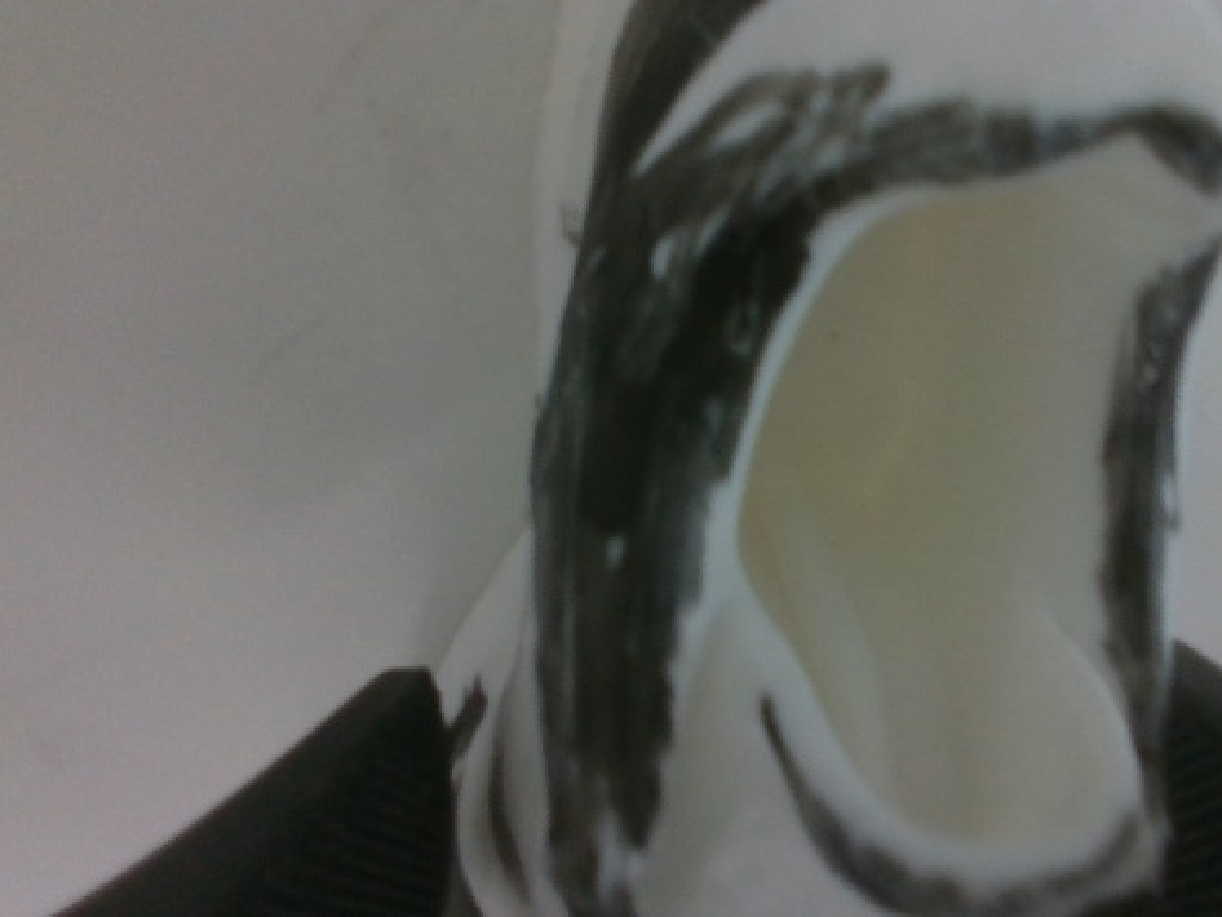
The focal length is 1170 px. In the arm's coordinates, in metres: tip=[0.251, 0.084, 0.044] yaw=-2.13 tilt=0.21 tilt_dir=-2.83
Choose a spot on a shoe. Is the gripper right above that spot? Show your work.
Shoe: pixel (887, 479)
Going straight down, the gripper lands at: (806, 739)
Error right in the picture ~ 0.012 m
Error up in the picture ~ 0.022 m
Picture right, in the arm's axes = (cos(yaw), sin(yaw)) = (cos(-2.13), sin(-2.13)) = (-0.531, -0.848)
Picture up, in the arm's axes = (-sin(yaw), cos(yaw)) = (0.848, -0.531)
Move = error right * picture right + error up * picture up = 0.012 * (-0.531, -0.848) + 0.022 * (0.848, -0.531) = (0.012, -0.022) m
Goal = tip + move = (0.251, 0.084) + (0.012, -0.022) = (0.263, 0.062) m
Length of the move = sqrt(0.012**2 + (-0.022)**2) = 0.025 m
Lined up (within 0.02 m)? 0.025 >= 0.02, so no
